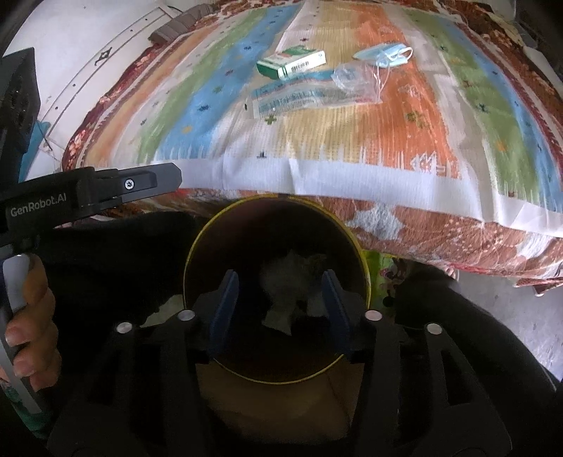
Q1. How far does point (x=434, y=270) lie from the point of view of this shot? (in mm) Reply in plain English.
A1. Depth: 274 mm.

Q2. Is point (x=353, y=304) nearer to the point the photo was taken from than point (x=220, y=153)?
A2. Yes.

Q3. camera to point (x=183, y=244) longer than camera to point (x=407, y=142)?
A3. Yes.

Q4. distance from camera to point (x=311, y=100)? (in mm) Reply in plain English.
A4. It's roughly 249 mm from the lens.

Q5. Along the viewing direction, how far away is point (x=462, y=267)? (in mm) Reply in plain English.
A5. That's 250 mm.

